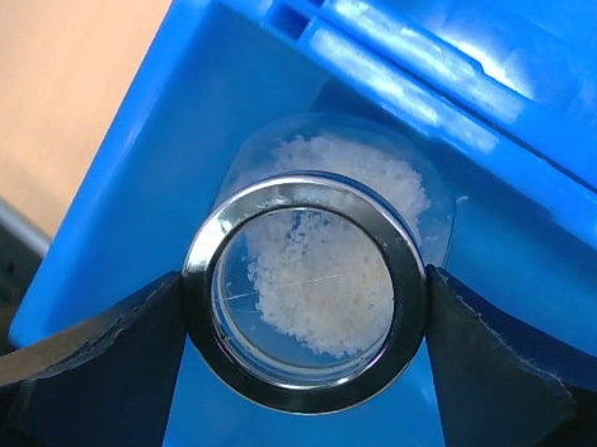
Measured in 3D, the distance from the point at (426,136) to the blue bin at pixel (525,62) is 4.7 in.
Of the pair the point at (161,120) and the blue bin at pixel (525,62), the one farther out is the blue bin at pixel (525,62).
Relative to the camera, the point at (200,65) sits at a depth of 6.3 in.
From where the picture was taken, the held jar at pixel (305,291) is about 5.6 in away.
